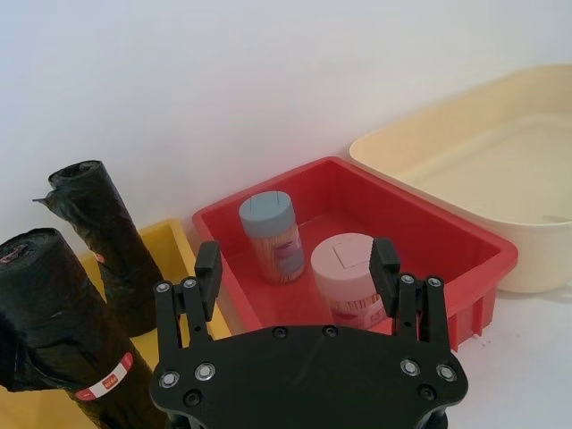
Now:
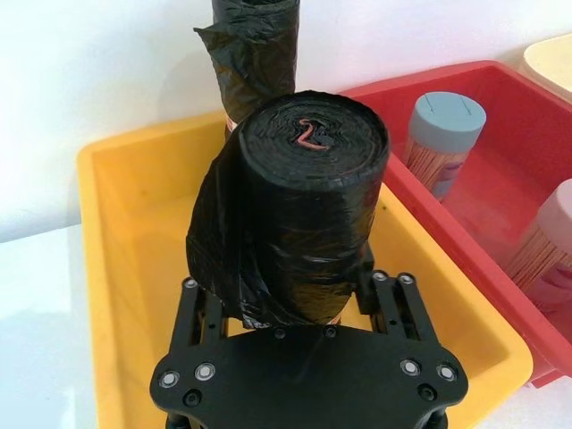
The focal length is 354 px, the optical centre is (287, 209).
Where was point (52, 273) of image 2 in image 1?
out of view
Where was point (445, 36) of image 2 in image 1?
[286, 148]
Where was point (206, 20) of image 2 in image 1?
hidden
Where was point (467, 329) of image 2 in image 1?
hidden
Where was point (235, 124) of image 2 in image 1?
[92, 252]
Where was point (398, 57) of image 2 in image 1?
[253, 172]
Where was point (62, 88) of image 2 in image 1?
out of view
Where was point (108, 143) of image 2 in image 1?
hidden
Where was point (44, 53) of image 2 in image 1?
out of view
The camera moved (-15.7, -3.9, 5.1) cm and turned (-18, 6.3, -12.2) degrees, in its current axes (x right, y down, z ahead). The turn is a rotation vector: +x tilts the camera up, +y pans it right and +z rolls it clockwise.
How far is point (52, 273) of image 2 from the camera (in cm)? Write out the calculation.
Same point in image 1: out of view, so can't triangulate
Depth by eye ~ 25.6 cm
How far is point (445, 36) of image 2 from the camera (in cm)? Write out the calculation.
Same point in image 1: (286, 148)
Lens distortion: small
Without the rotation = (286, 148) rotated by (18, -6.3, 12.2) degrees = (272, 20)
Parallax in x = 272 - 445 = -173 px
Pixels from centre = 272 - 287 = -15 px
Depth = (focal length * move right - pixels from centre * move ahead) / parallax = (354 * (-15.7) - (-15) * 5.1) / (-173) = (-5557.8 - (-76.5)) / (-173) = -5481.3 / (-173) = 31.7 cm
